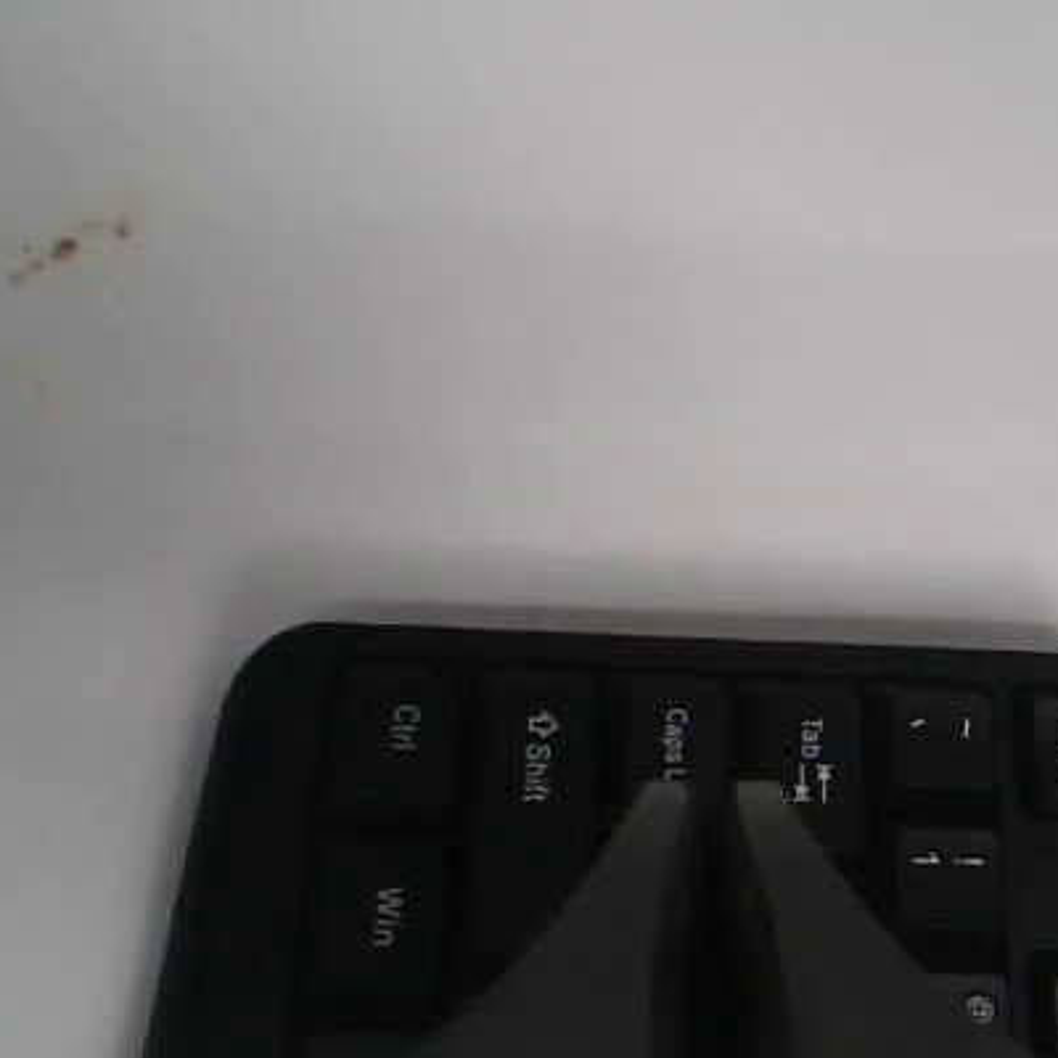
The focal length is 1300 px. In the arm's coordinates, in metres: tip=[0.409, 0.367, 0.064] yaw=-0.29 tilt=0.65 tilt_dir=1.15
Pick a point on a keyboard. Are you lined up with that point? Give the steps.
Keyboard: pixel (416, 786)
Going straight down, the gripper lands at: (644, 952)
Gap right in the picture ~ -0.033 m
Gap up in the picture ~ 0.021 m
Picture right, in the arm's axes = (cos(yaw), sin(yaw)) = (cos(-0.29), sin(-0.29)) = (0.958, -0.286)
Picture up, in the arm's axes = (-sin(yaw), cos(yaw)) = (0.286, 0.958)
Move = gap right * picture right + gap up * picture up = -0.033 * (0.958, -0.286) + 0.021 * (0.286, 0.958) = (-0.026, 0.030) m
Goal = tip + move = (0.409, 0.367) + (-0.026, 0.030) = (0.383, 0.397) m
Distance to move = sqrt((-0.026)**2 + 0.030**2) = 0.040 m
Lined up (within 0.02 m)? 0.040 >= 0.02, so no
